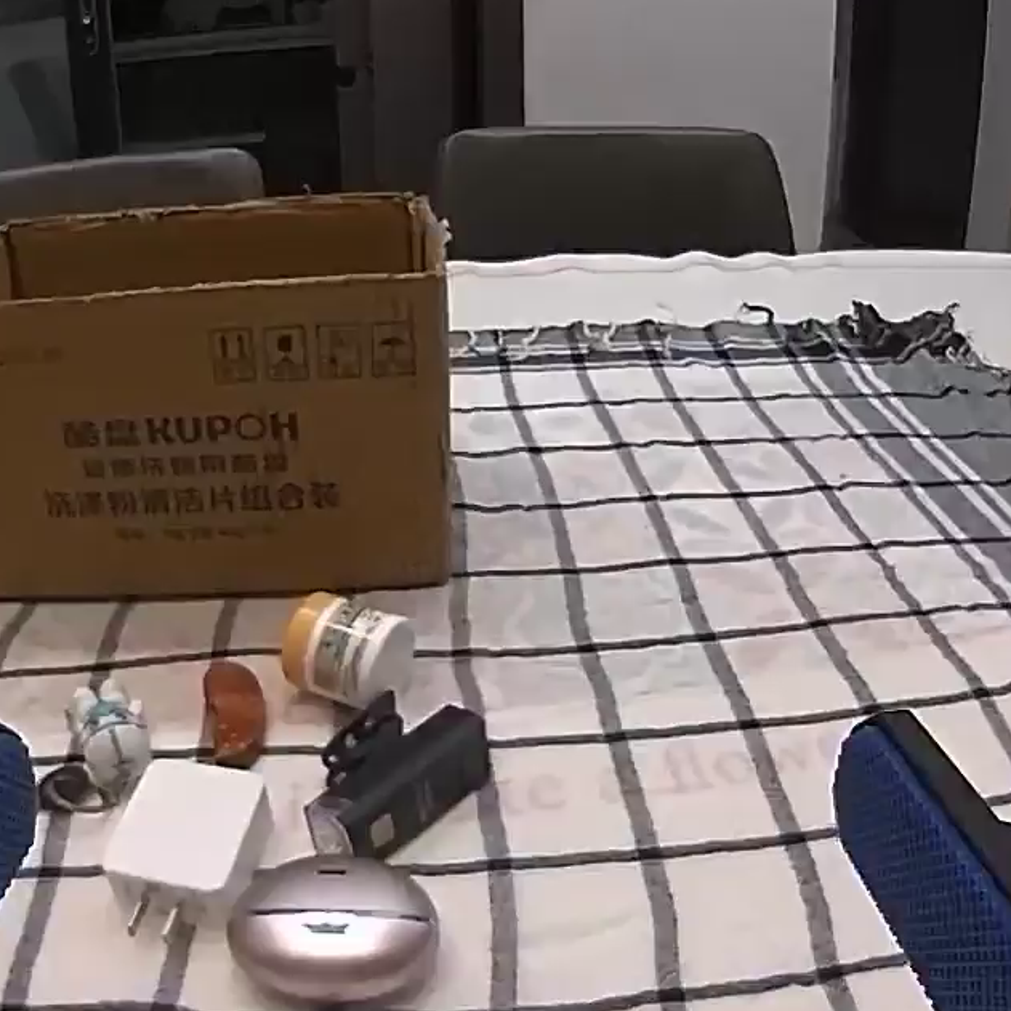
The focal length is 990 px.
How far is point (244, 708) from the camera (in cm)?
37.0
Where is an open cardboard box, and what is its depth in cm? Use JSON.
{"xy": [193, 409], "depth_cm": 39.8}
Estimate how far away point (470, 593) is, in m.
0.449
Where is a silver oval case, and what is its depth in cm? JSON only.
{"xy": [332, 936], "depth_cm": 25.6}
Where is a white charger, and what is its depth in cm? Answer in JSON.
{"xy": [186, 849], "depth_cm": 29.2}
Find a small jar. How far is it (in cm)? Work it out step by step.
Pixel: (346, 643)
Edges: (282, 634), (410, 674)
Apparent size = √((410 - 282)² + (674 - 634)²) = 134 px
True size ≈ 5.2 cm
Depth = focal length · true size / apparent size = 990 · 5.2 / 134 = 38.4 cm
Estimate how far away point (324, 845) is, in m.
0.306
